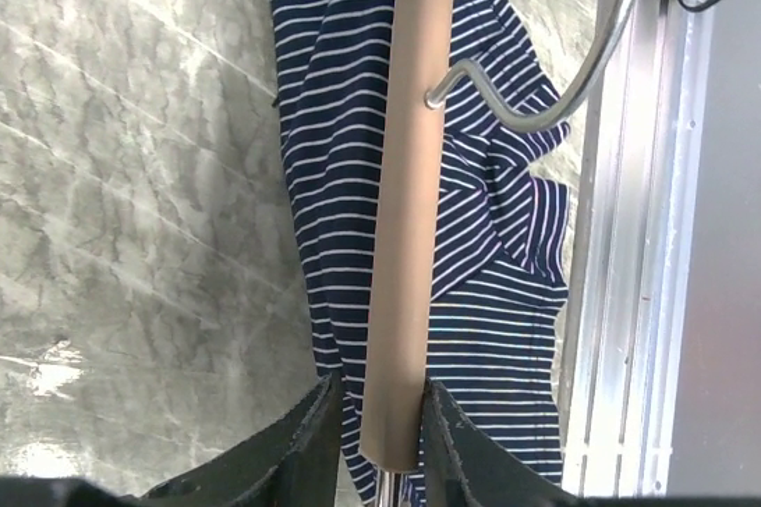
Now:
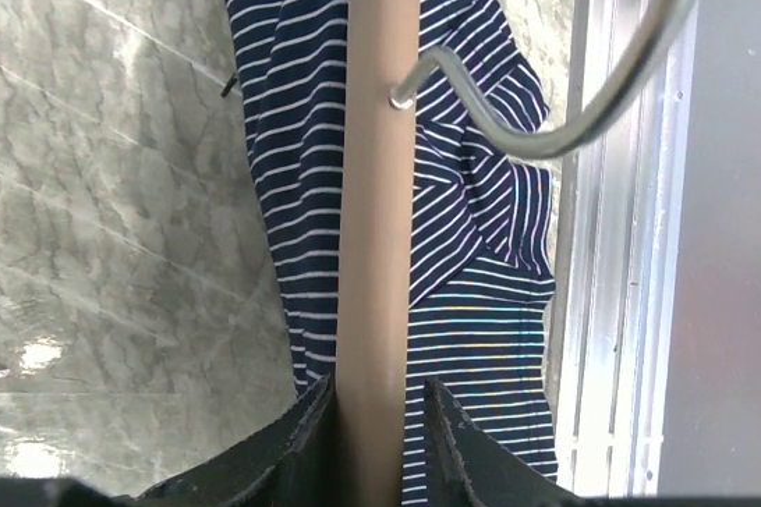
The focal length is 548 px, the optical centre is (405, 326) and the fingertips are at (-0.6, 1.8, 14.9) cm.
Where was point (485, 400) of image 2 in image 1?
[496, 397]
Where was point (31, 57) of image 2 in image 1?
[110, 65]
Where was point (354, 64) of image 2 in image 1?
[394, 77]
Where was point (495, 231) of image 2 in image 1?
[513, 238]
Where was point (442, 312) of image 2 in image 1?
[460, 309]
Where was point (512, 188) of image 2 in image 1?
[531, 199]
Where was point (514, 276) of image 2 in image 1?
[530, 281]
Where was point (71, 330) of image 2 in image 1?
[126, 308]
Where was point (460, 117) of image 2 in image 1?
[487, 130]
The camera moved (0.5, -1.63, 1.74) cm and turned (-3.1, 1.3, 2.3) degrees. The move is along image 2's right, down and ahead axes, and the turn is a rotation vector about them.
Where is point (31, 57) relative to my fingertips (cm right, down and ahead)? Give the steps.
Same point in image 1: (110, 65)
Lens distortion: small
With the camera's turn undone = (110, 65) rotated by (3.1, -1.3, -2.3) degrees = (74, 37)
Shift in x = 74 − 31 = 43 px
Pixels from centre = 74 − 405 = -331 px
Depth = (focal length × move right − pixels from centre × move ahead) / shift = (548 × 0.5 − (-331) × 1.74) / 43 = (274 − (-575.94)) / 43 = 849.94 / 43 = 19.8 cm
Right of the camera ≈ -13.7 cm
Down from the camera ≈ -9.9 cm
From the fingertips = (right, down, depth) − fingertips = (-13.7, -9.9, 19.8) − (-0.6, 1.8, 14.9) = (-13.1, -11.7, 4.9) cm
Between the fingers? no
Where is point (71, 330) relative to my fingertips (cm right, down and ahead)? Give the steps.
Same point in image 1: (126, 308)
Lens distortion: small
With the camera's turn undone = (126, 308) rotated by (3.1, -1.3, -2.3) degrees = (108, 289)
Shift in y = 289 − 330 = -41 px
Pixels from centre = 289 − 326 = -37 px
Depth = (focal length × move down − pixels from centre × move ahead) / shift = (548 × (-1.63) − (-37) × 1.74) / (-41) = (-893.24 − (-64.38)) / (-41) = -828.86 / (-41) = 20.2 cm
Right of the camera = (x − centre x) × depth / focal length = (71 − 405) × 20.2 / 548 = -12.3 cm
Down from the camera = (y − centre y) × depth / focal length = (330 − 326) × 20.2 / 548 = 0.1 cm
From the fingertips = (right, down, depth) − fingertips = (-12.3, 0.1, 20.2) − (-0.6, 1.8, 14.9) = (-11.7, -1.7, 5.3) cm
Between the fingers? no
